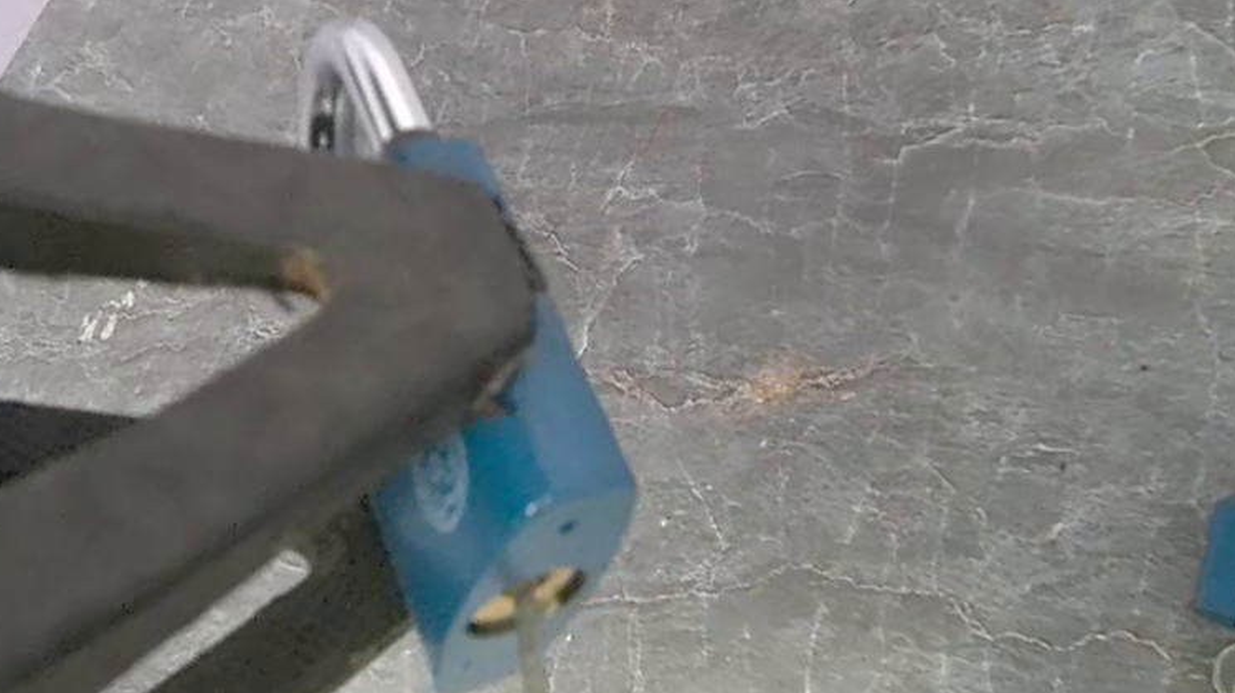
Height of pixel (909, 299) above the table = 0.000 m
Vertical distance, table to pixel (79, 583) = 0.236 m
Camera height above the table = 0.283 m
